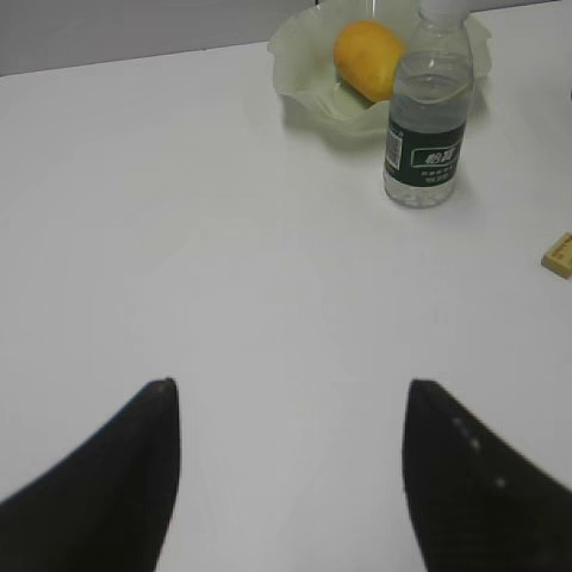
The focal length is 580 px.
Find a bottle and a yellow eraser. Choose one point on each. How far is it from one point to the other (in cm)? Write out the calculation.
Bottle: at (431, 95), depth ≈ 41.2 cm
Yellow eraser: at (571, 249), depth ≈ 43.0 cm
Difference in the image plane ≈ 15.1 cm
Depth difference = 43.0 − 41.2 = 1.8 cm
Distance = √(difference in the image plane² + depth difference²) = √(15.1² + 1.8²) = 15.2 cm
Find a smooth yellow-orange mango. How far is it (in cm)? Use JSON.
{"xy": [367, 48], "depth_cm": 55.9}
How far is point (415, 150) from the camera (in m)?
0.443
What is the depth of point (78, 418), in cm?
38.5
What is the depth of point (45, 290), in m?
0.461
